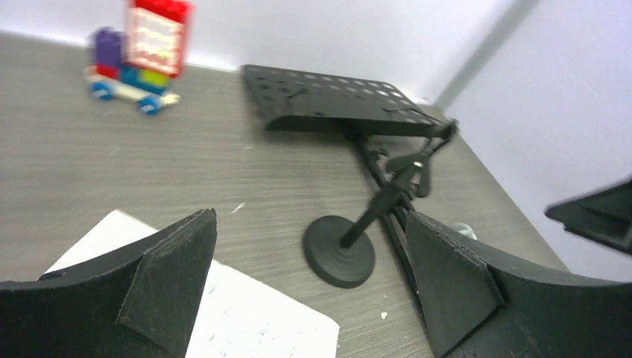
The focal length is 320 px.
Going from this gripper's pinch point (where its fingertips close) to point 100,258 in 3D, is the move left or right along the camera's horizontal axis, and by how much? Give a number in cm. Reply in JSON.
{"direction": "left", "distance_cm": 5.8}

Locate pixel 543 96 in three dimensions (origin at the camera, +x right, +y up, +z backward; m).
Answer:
(0.522, 0.194, -0.729)

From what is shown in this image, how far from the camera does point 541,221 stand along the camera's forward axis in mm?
708

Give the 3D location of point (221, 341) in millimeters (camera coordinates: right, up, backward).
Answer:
(-92, -156, -312)

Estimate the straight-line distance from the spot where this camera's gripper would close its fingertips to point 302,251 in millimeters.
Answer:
279

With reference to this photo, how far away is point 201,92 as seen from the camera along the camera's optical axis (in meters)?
0.545

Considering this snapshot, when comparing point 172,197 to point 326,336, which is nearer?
point 326,336

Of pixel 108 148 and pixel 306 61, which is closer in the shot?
pixel 108 148

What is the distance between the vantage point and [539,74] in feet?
2.414

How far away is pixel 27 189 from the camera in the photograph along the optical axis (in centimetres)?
33.4

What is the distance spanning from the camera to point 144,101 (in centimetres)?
46.0

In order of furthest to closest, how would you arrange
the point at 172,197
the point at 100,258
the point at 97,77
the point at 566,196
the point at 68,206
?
the point at 566,196, the point at 97,77, the point at 172,197, the point at 68,206, the point at 100,258

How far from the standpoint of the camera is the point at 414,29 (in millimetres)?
742

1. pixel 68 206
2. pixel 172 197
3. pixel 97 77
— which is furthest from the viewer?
pixel 97 77

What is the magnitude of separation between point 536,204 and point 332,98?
54.1cm

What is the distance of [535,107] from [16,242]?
0.942 m

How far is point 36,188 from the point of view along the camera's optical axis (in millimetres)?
339

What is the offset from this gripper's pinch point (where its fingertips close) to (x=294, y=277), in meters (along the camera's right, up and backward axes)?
(-0.023, -0.099, -0.240)

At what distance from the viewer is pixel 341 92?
2.123 ft

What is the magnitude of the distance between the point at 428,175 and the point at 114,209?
33.8cm

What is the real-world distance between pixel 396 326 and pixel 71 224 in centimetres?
38.5

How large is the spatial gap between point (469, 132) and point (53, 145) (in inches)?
34.70

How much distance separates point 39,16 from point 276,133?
40.0 centimetres

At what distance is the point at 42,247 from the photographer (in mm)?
305

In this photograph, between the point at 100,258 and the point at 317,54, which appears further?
the point at 317,54

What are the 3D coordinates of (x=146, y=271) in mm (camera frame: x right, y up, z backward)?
(-46, -25, -87)

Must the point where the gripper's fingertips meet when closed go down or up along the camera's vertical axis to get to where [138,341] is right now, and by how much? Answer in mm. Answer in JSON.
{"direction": "down", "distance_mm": 25}
